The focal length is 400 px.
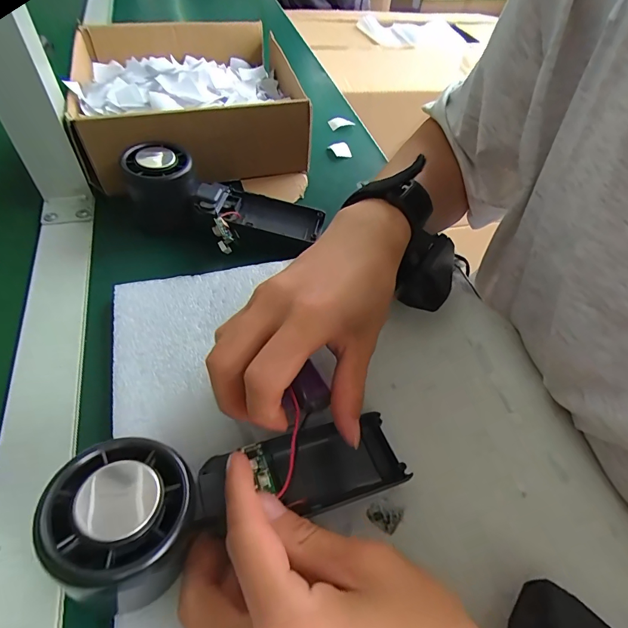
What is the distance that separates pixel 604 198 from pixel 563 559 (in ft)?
0.59

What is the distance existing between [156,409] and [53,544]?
99mm

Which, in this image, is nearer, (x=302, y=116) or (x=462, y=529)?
(x=462, y=529)

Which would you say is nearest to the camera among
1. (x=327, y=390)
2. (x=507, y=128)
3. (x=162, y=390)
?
(x=327, y=390)

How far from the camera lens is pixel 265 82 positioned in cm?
44.7

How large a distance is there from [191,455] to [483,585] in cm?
16.4

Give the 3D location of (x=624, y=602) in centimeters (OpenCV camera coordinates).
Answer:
(15.1, 14.0, 19.1)

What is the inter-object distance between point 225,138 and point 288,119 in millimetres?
59

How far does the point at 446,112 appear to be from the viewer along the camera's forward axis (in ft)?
1.10

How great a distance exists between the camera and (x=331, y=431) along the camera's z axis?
0.738 ft

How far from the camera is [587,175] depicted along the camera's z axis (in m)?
0.20

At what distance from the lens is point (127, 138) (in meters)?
0.33

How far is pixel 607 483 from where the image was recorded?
0.23 meters

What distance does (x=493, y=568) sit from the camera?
0.20m

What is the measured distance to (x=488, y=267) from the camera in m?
0.33

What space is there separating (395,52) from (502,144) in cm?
79.1

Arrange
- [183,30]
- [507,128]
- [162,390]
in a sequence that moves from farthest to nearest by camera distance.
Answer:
[183,30], [507,128], [162,390]

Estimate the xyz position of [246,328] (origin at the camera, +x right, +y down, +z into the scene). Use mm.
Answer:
(-32, 7, 191)

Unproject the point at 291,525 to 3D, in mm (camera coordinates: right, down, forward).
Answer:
(-10, 89, 166)

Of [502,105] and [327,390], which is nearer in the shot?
[327,390]

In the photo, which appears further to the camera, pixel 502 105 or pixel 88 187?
pixel 88 187

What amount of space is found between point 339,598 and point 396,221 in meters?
0.19

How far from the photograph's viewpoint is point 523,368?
0.27m
